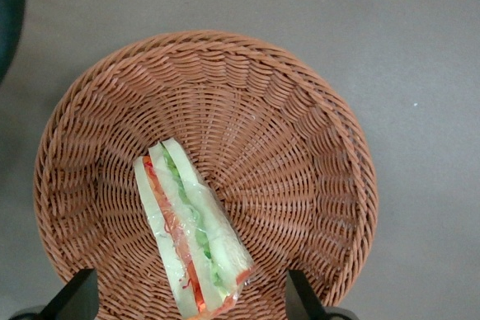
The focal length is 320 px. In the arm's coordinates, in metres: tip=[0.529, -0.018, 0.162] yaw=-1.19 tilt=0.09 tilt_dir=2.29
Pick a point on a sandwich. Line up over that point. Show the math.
Sandwich: at (208, 262)
Spot straight below the gripper: (209, 224)
Gap right in the image: about 0.002 m
Gap up in the image: about -0.019 m
Image right, in the arm's axes = (cos(yaw), sin(yaw)) = (cos(-1.19), sin(-1.19)) = (0.372, -0.928)
Image up, in the arm's axes = (-sin(yaw), cos(yaw)) = (0.928, 0.372)
Move = gap right * image right + gap up * image up = 0.002 * (0.372, -0.928) + (-0.019) * (0.928, 0.372) = (-0.017, -0.009) m
Target = tip + move = (0.529, -0.018) + (-0.017, -0.009) = (0.512, -0.027) m
Distance to move = sqrt((-0.017)^2 + (-0.009)^2) = 0.019 m
Lined up already (within 0.02 m)? 0.019 < 0.02, so yes
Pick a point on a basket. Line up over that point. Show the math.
Basket: at (279, 147)
Spot straight below the gripper: (209, 224)
Gap right in the image: about 0.058 m
Gap up in the image: about 0.048 m
Image right, in the arm's axes = (cos(yaw), sin(yaw)) = (cos(-1.19), sin(-1.19)) = (0.372, -0.928)
Image up, in the arm's axes = (-sin(yaw), cos(yaw)) = (0.928, 0.372)
Move = gap right * image right + gap up * image up = 0.058 * (0.372, -0.928) + 0.048 * (0.928, 0.372) = (0.066, -0.036) m
Target = tip + move = (0.529, -0.018) + (0.066, -0.036) = (0.595, -0.054) m
Distance to move = sqrt(0.066^2 + (-0.036)^2) = 0.075 m
Lined up already (within 0.02 m)? 0.075 >= 0.02, so no
